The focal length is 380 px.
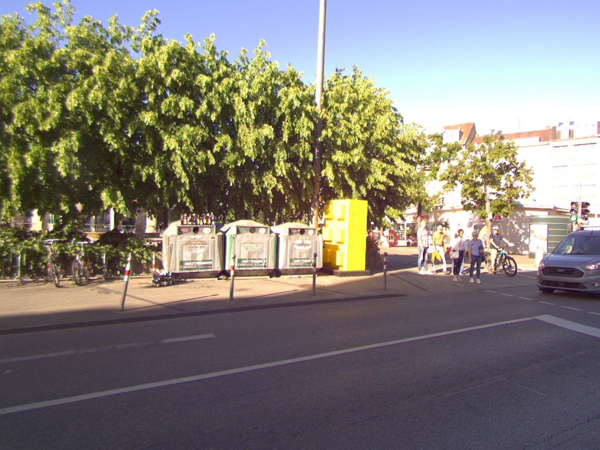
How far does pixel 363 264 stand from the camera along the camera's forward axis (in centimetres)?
1268

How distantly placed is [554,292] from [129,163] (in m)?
12.6

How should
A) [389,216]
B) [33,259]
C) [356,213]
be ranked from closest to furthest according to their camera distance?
1. [33,259]
2. [356,213]
3. [389,216]

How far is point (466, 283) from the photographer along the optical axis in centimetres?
1215

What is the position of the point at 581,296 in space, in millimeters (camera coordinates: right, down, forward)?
(7369, 1796, 9482)

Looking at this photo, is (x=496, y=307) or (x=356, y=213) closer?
(x=496, y=307)

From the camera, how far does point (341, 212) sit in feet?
40.6

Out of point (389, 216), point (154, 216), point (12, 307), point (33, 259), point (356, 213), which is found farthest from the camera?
point (389, 216)

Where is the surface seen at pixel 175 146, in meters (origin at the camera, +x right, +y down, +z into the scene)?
(-3.33, -2.02, 10.43)

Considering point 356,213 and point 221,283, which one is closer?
point 221,283

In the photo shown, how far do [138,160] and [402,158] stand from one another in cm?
865

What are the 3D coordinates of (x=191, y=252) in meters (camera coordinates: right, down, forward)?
(-2.86, 0.71, 10.25)

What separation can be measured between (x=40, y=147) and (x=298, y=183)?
715 cm

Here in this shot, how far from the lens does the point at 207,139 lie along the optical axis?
37.6ft

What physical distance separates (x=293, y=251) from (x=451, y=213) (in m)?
26.5

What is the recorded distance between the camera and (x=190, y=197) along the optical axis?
1374 centimetres

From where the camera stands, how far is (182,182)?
10510 mm

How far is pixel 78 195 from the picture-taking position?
1065 centimetres

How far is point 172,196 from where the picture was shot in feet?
37.5

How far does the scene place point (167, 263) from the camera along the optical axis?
32.9 feet

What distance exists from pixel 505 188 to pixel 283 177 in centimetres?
1731

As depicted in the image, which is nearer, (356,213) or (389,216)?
(356,213)

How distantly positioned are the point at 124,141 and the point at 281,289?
585 cm
